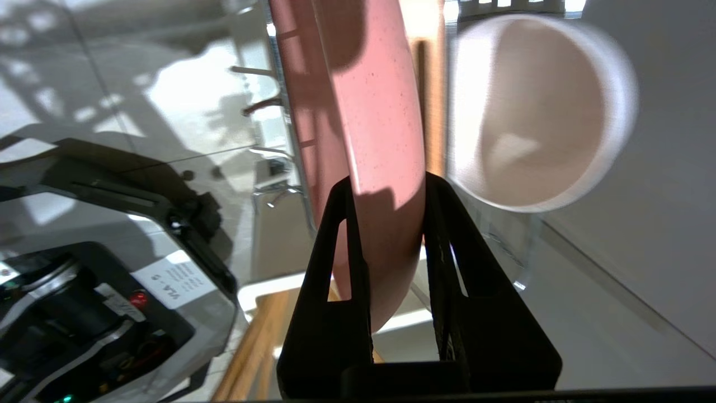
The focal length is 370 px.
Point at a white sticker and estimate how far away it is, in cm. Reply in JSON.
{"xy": [172, 277], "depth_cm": 61.8}
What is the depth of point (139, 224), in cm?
56.1
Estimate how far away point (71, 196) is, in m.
0.533
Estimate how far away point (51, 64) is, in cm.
65.0
